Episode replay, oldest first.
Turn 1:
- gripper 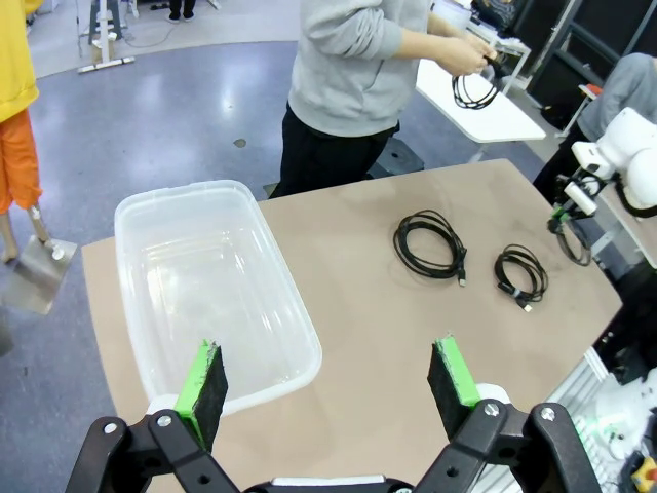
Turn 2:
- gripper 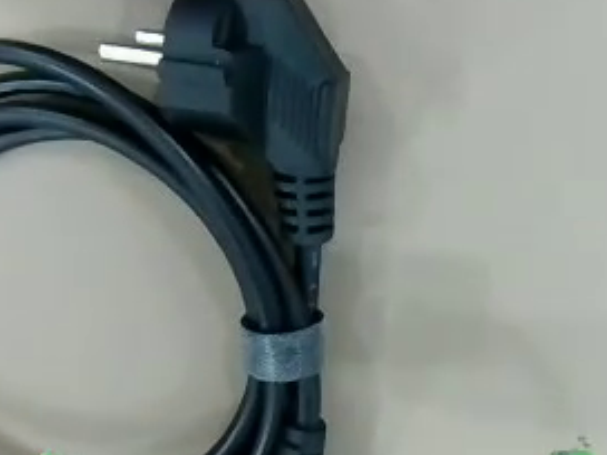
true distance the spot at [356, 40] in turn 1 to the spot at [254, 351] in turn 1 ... 0.56 meters.
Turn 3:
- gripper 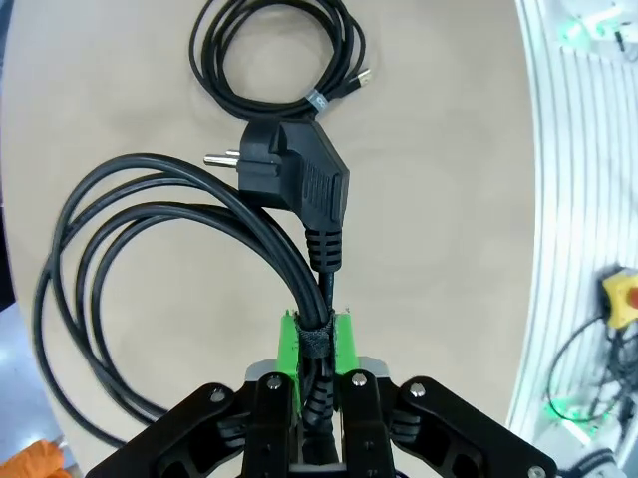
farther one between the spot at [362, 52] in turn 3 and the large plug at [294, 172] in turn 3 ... The spot at [362, 52] in turn 3.
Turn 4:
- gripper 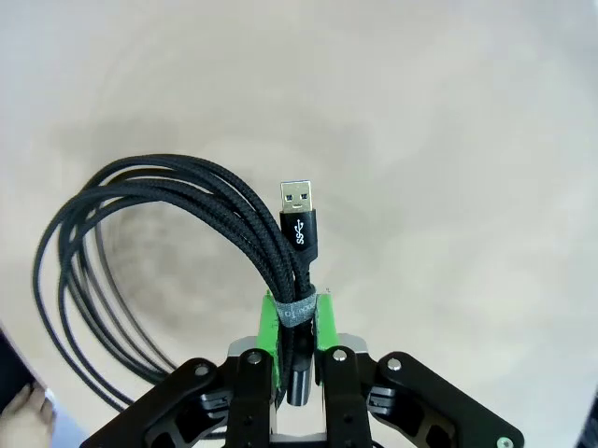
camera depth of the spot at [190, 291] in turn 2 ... 0.21 meters.
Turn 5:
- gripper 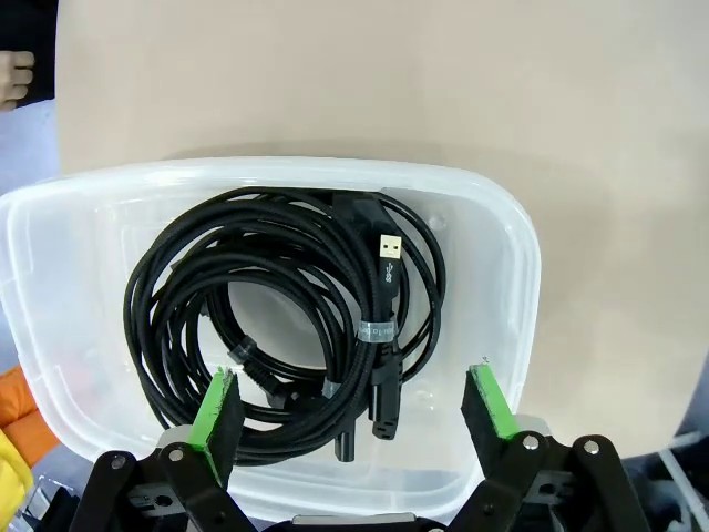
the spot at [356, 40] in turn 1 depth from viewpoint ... 0.60 meters.
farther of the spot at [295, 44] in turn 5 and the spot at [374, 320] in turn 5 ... The spot at [295, 44] in turn 5.
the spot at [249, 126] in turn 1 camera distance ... 2.25 meters.
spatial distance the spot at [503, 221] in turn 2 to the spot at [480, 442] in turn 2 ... 0.06 meters.
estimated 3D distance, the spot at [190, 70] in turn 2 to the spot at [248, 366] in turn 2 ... 0.07 meters.
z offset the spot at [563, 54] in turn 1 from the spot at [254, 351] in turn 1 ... 2.64 meters.
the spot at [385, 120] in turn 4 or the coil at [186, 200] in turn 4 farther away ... The spot at [385, 120] in turn 4.
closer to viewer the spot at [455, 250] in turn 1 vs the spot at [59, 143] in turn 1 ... The spot at [455, 250] in turn 1.
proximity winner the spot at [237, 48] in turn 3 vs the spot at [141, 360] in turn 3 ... The spot at [237, 48] in turn 3.
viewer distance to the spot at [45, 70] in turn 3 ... 0.28 meters.
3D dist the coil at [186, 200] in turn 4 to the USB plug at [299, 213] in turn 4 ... 0.04 meters.
